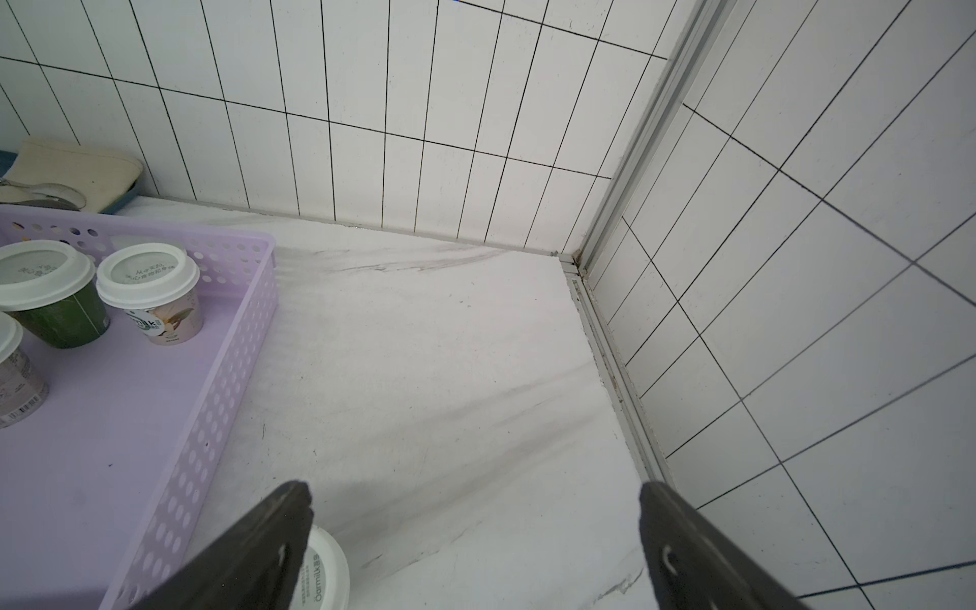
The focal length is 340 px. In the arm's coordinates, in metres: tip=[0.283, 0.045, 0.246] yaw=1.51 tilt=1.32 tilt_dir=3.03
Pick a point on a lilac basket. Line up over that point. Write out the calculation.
Lilac basket: pixel (110, 458)
Where the gripper would land: below the picture
Gap right in the picture: about -0.259 m
Gap up in the picture: about 0.089 m
Picture right, in the arm's axes = (cos(yaw), sin(yaw)) = (cos(1.51), sin(1.51)) = (0.061, 0.998)
Picture up, in the arm's axes = (-sin(yaw), cos(yaw)) = (-0.998, 0.061)
Move = gap right * picture right + gap up * picture up = -0.259 * (0.061, 0.998) + 0.089 * (-0.998, 0.061) = (-0.105, -0.253) m
Goal = tip + move = (0.283, 0.045) + (-0.105, -0.253) = (0.178, -0.208) m
Length of the move = sqrt((-0.105)^2 + (-0.253)^2) = 0.274 m
Lined up before moving (within 0.02 m)? 0.274 >= 0.02, so no
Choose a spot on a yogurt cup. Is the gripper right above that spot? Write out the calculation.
Yogurt cup: pixel (147, 280)
Where the gripper would land: below the picture
Gap right in the picture: about -0.282 m
Gap up in the picture: about 0.209 m
Picture right, in the arm's axes = (cos(yaw), sin(yaw)) = (cos(1.51), sin(1.51)) = (0.061, 0.998)
Picture up, in the arm's axes = (-sin(yaw), cos(yaw)) = (-0.998, 0.061)
Move = gap right * picture right + gap up * picture up = -0.282 * (0.061, 0.998) + 0.209 * (-0.998, 0.061) = (-0.226, -0.269) m
Goal = tip + move = (0.283, 0.045) + (-0.226, -0.269) = (0.057, -0.224) m
Length of the move = sqrt((-0.226)^2 + (-0.269)^2) = 0.351 m
Lined up (within 0.02 m)? 0.351 >= 0.02, so no
